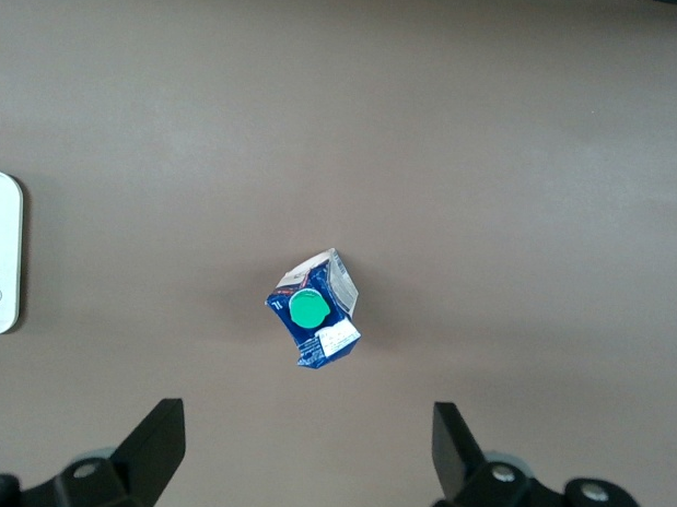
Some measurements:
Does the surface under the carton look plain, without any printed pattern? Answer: Yes, it looks plain.
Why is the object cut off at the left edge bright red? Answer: It isn't red; the object at the left edge is white.
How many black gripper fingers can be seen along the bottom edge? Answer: Two black gripper fingers are visible.
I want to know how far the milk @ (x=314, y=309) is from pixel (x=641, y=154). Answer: 0.476 m
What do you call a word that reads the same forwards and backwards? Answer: A palindrome.
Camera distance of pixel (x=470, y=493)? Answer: 0.097 m
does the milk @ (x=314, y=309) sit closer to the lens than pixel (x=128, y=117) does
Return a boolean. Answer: true
